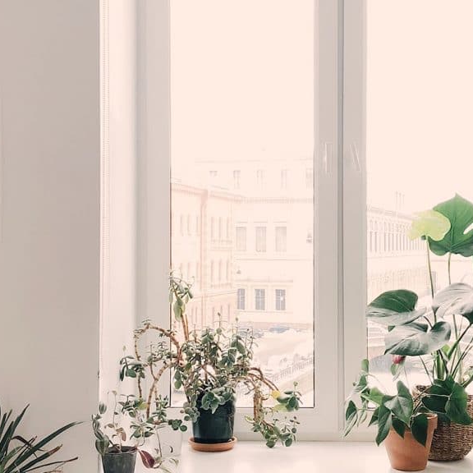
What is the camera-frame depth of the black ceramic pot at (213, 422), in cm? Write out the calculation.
Opposite edges: (202, 394), (202, 443)
True size parallel to the image plane ≈ 14.3 cm
Size in the image = 443 - 394 = 49 px
Focal length ≈ 740 px
Depth = focal length × true size / size in the image = 740 × 14.3 / 49 = 216.0 cm
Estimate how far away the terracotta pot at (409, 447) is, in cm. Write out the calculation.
Opposite edges: (426, 414), (426, 465)
True size parallel to the image plane ≈ 13.6 cm
Size in the image = 465 - 414 = 51 px
Depth = focal length × true size / size in the image = 740 × 13.6 / 51 = 197.3 cm
